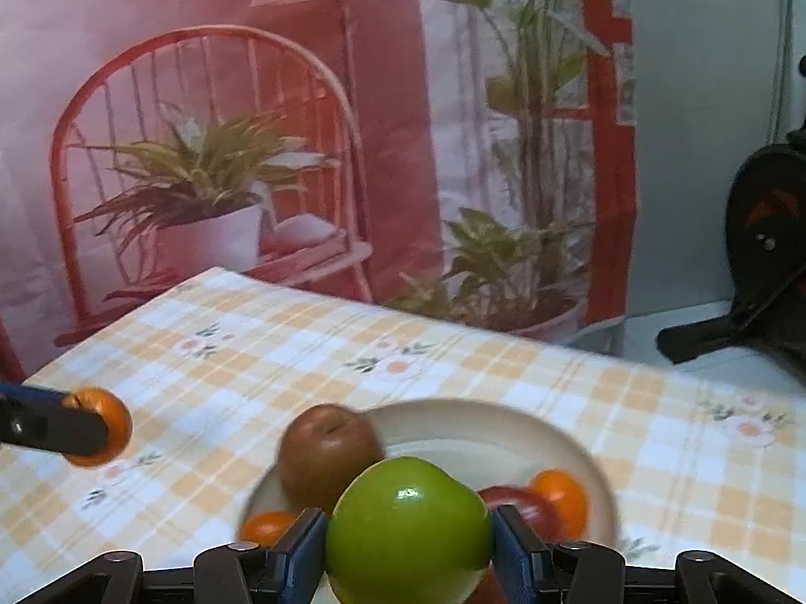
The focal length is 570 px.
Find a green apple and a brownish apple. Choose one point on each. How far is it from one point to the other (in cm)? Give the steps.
Green apple: pixel (407, 537), depth ≈ 12.2 cm
Brownish apple: pixel (328, 444), depth ≈ 28.3 cm
Difference across the image ≈ 4.1 cm
Depth difference = 28.3 - 12.2 = 16.1 cm
Straight-line distance = √(difference across the image² + depth difference²) = √(4.1² + 16.1²) = 16.6 cm
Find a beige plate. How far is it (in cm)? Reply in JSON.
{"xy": [483, 444], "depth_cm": 34.1}
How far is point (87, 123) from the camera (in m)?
0.555
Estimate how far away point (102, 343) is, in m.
0.548
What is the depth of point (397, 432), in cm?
35.4
